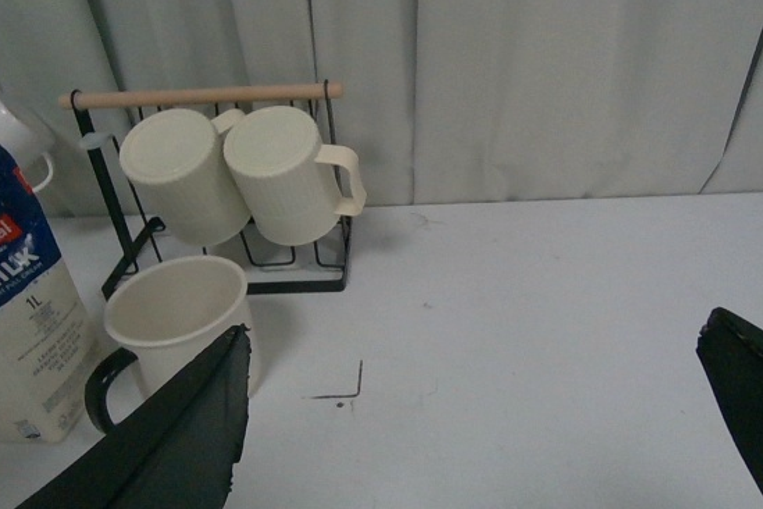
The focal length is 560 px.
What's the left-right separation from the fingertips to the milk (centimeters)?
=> 25.5 centimetres to the left
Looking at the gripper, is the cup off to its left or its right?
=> left
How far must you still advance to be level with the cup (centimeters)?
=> 25.0 centimetres
